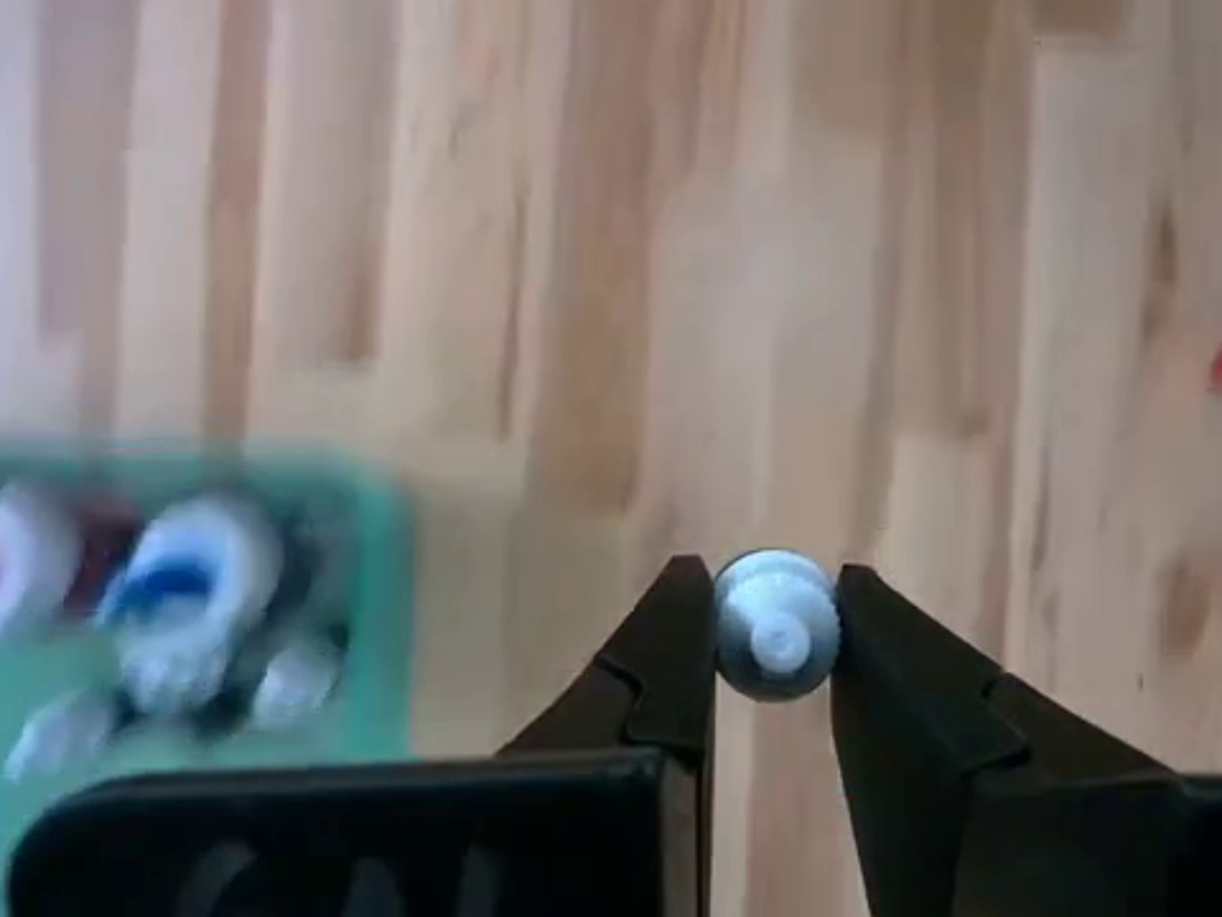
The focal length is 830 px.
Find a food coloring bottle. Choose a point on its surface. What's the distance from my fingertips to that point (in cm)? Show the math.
Where the fingertips would meet: at (798, 610), depth ≈ 11.0 cm
Food coloring bottle: at (775, 620), depth ≈ 9.3 cm
Forward = object depth - fingertip depth = 9.3 - 11.0 = -1.7 cm
Right of the fingertips ≈ -0.4 cm
Down from the fingertips ≈ -0.2 cm
Total distance = √(forward² + right² + down²) = √((-1.7)² + (-0.4)² + (-0.2)²) = 1.8 cm
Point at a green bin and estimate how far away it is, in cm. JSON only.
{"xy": [156, 635], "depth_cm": 17.9}
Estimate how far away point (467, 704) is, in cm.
28.1
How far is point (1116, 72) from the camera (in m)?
0.294
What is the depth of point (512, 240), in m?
0.285
